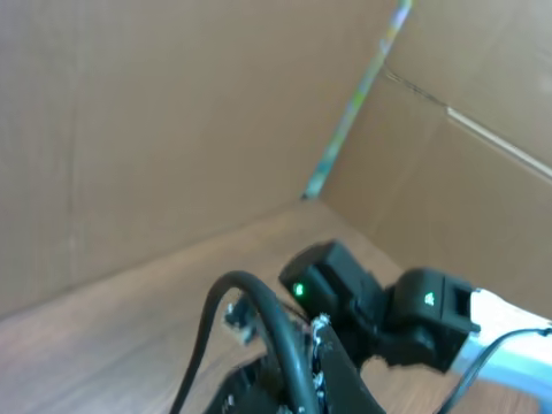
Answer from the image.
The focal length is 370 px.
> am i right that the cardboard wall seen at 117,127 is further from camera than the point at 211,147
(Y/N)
N
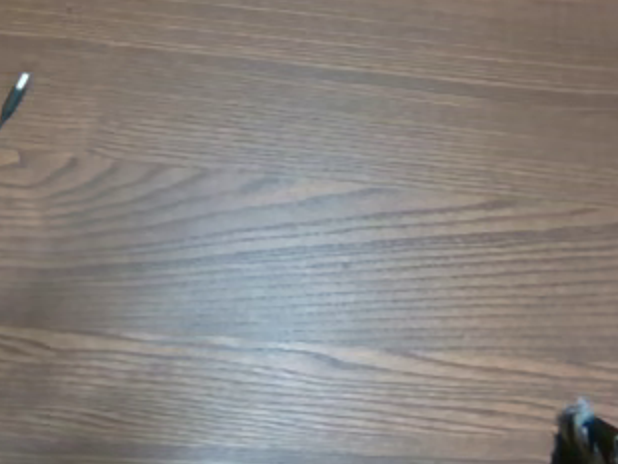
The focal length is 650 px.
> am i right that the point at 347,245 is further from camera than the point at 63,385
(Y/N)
Y
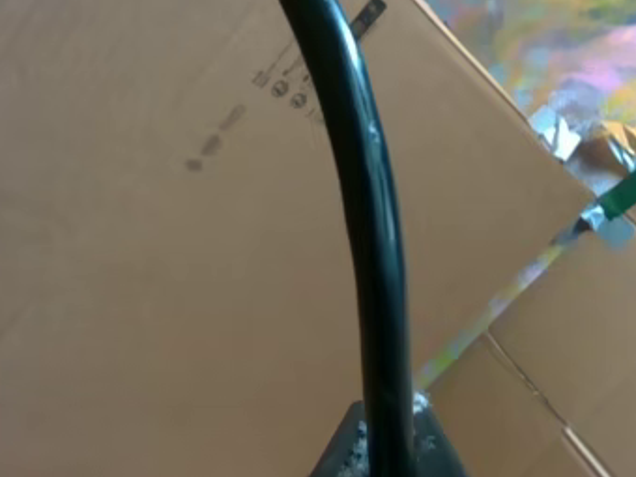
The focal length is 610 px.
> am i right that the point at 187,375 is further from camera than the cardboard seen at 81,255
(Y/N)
Y
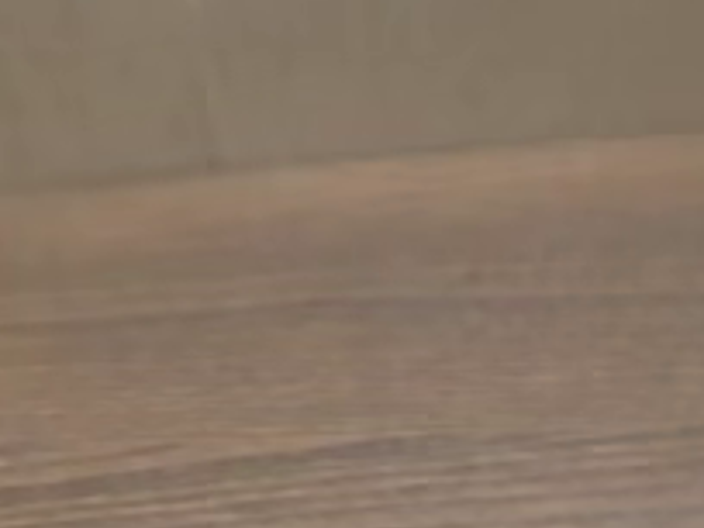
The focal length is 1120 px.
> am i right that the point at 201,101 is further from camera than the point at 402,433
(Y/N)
Y
